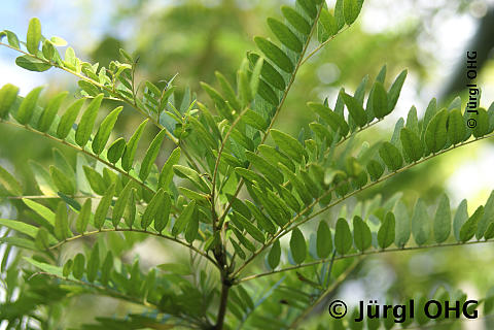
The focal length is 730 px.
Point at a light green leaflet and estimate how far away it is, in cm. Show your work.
Location: (87, 121)
Edge pixels: (78, 143), (100, 94)
Span in the image = √((100 − 78)² + (143 − 94)²) = 54 px
Real span ≈ 2.6 cm
Distance from the camera = focal length × real span ÷ span in the image = 730 × 2.6 ÷ 54 = 35.1 cm
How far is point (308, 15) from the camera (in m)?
0.36
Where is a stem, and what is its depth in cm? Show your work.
Location: (135, 230)
Edge pixels: (50, 246), (215, 261)
Span in the image = √((215 − 50)² + (261 − 246)²) = 166 px
Real span ≈ 8.1 cm
Distance from the camera = focal length × real span ÷ span in the image = 730 × 8.1 ÷ 166 = 35.6 cm
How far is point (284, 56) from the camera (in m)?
0.36
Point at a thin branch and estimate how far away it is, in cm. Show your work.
Location: (279, 106)
Edge pixels: (221, 220), (322, 7)
Span in the image = √((322 − 221)² + (220 − 7)²) = 236 px
Real span ≈ 11.8 cm
Distance from the camera = focal length × real span ÷ span in the image = 730 × 11.8 ÷ 236 = 36.5 cm
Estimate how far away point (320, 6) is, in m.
0.35
